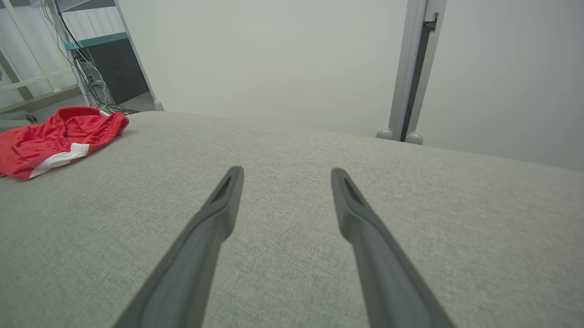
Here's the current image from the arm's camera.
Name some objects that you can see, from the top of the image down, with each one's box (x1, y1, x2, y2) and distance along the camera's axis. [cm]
1. white partition panel: [119, 0, 407, 137]; 56.2 cm
2. black computer tower: [80, 38, 149, 104]; 172.2 cm

